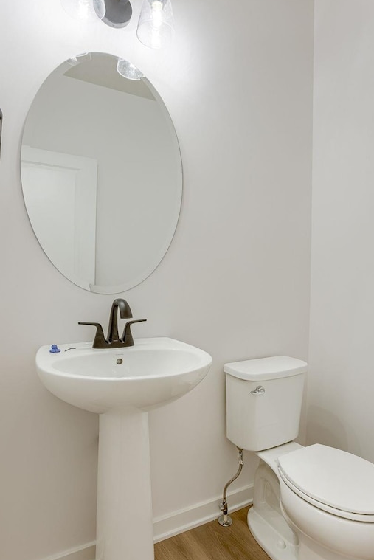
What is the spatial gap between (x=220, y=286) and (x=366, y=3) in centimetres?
145

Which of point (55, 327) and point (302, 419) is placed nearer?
point (55, 327)

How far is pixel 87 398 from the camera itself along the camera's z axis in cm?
106

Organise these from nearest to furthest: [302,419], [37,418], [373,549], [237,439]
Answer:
[373,549] < [37,418] < [237,439] < [302,419]

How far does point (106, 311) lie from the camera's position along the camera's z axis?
149 centimetres

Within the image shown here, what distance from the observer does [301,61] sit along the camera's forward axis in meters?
2.02

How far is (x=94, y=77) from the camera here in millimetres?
1476

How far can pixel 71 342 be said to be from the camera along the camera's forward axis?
1431 millimetres

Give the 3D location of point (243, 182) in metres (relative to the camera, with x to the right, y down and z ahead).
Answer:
(0.27, -0.46, 1.83)

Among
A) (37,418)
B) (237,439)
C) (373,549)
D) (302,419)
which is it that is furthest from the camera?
(302,419)

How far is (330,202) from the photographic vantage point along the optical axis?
1960mm

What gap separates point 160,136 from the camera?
1601mm

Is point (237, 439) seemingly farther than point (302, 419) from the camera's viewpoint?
No

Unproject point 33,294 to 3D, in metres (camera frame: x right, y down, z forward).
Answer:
(-0.53, 0.05, 1.36)

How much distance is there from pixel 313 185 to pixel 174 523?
1.78 meters

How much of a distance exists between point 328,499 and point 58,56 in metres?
1.74

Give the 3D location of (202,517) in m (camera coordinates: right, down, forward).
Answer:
(0.07, 1.08, 1.71)

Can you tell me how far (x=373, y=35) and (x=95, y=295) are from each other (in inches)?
65.7

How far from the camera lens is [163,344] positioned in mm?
1496

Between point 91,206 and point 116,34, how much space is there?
0.66m

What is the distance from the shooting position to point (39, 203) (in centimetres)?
137

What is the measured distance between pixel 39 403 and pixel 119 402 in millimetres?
475

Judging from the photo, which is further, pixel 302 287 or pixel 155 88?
pixel 302 287
